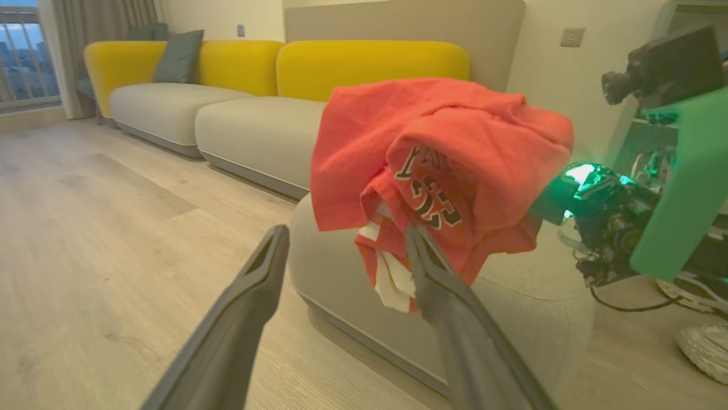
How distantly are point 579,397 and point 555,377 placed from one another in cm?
32.3

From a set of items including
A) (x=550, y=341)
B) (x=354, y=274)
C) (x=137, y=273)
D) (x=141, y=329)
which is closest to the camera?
(x=550, y=341)

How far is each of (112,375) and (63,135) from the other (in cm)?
267.2

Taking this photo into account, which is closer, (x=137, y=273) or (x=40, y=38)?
(x=137, y=273)

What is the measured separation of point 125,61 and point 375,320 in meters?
2.948

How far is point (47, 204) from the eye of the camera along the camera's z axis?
1240 millimetres

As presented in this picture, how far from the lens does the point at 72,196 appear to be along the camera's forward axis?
1.324 metres

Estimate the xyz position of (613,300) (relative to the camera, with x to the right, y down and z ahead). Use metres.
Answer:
(0.790, 0.304, 0.926)

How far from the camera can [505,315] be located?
438 mm

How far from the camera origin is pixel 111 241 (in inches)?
40.93

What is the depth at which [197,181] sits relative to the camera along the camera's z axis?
5.094 ft

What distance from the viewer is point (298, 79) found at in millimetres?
1883

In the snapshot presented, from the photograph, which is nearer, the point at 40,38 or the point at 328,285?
the point at 328,285

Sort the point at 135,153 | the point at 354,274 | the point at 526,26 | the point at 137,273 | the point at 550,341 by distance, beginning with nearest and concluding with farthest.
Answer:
the point at 550,341 → the point at 354,274 → the point at 137,273 → the point at 526,26 → the point at 135,153

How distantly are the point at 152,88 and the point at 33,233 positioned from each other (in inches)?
51.64

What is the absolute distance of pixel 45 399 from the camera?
0.551 m

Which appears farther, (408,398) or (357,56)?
(357,56)

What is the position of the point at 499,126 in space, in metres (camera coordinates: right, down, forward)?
(0.061, -0.036, 0.133)

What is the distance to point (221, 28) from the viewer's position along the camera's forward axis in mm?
2575

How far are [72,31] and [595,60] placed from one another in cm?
406.6

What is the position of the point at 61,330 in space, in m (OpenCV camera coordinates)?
(-0.772, 0.323, 0.694)

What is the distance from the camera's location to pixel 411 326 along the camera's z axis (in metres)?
0.540

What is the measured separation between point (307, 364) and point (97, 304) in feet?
2.061
